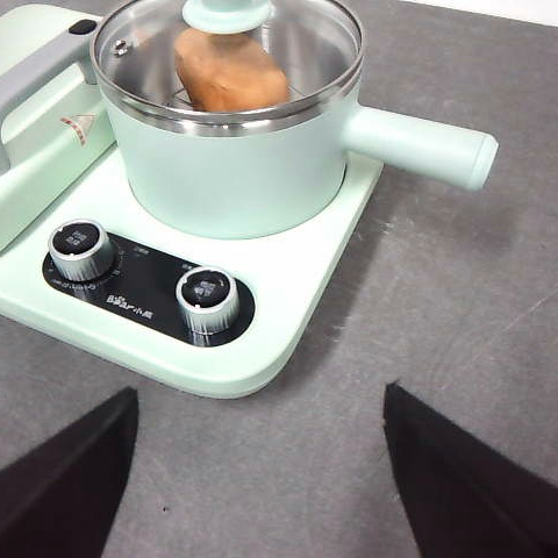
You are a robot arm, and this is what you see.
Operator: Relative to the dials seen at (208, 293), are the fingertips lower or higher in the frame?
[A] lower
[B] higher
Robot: A
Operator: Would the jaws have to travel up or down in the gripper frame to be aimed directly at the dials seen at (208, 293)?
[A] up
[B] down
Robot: B
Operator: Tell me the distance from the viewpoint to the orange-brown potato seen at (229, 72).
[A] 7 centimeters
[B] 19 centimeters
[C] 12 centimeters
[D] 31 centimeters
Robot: D
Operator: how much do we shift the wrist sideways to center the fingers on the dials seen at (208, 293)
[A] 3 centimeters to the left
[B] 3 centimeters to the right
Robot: A
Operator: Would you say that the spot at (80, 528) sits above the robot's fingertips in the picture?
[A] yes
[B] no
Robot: B
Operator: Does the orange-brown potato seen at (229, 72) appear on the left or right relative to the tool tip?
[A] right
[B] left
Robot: B
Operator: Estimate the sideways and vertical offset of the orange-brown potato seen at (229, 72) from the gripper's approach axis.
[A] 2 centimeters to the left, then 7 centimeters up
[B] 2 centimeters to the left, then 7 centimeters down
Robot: A
